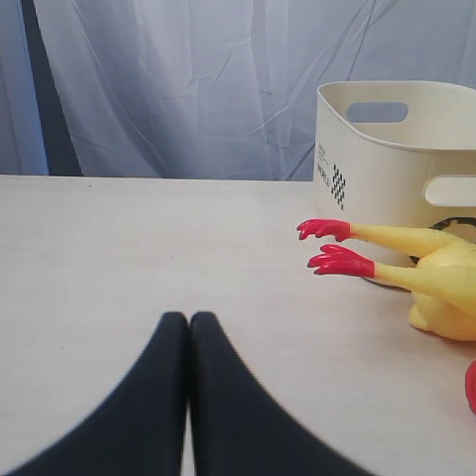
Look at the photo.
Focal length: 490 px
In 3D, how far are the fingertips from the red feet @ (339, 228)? 29.8 cm
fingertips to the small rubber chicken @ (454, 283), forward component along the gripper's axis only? 21.2 cm
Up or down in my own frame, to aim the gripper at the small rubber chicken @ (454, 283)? down
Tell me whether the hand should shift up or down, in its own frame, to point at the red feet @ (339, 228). down
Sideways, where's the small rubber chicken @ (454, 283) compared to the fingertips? 19.1 cm right
